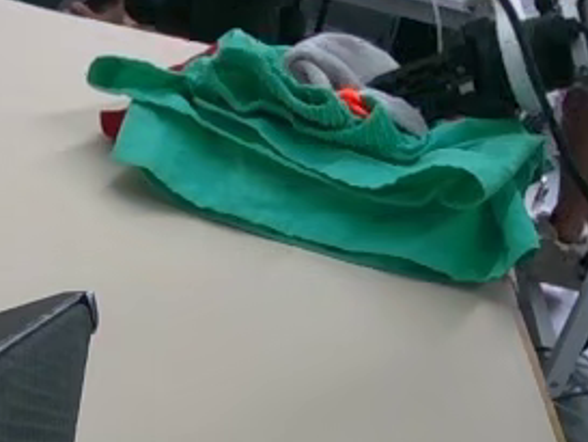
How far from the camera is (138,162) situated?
434 millimetres

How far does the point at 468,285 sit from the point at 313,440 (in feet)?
0.52

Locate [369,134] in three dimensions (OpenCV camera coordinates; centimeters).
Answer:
(4.0, -4.6, 46.2)

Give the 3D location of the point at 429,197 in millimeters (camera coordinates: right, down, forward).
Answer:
(70, -12, 444)

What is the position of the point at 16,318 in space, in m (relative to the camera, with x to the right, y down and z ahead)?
(-0.028, 0.010, 0.085)

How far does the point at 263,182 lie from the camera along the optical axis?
0.45 metres

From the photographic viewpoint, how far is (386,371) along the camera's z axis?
0.35 metres

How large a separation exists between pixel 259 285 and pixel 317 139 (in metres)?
0.12

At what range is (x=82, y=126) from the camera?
478 mm

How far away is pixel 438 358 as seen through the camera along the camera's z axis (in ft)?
1.20

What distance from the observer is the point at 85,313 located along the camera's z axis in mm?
94

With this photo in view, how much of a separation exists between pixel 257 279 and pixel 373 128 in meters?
0.12

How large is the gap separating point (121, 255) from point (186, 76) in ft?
0.47

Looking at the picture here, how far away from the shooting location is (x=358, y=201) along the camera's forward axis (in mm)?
446

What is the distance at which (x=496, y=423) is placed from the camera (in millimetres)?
336

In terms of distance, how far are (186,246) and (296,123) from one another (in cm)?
11.3

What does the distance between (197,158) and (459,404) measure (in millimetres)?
189

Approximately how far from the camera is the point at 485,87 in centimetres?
51.2
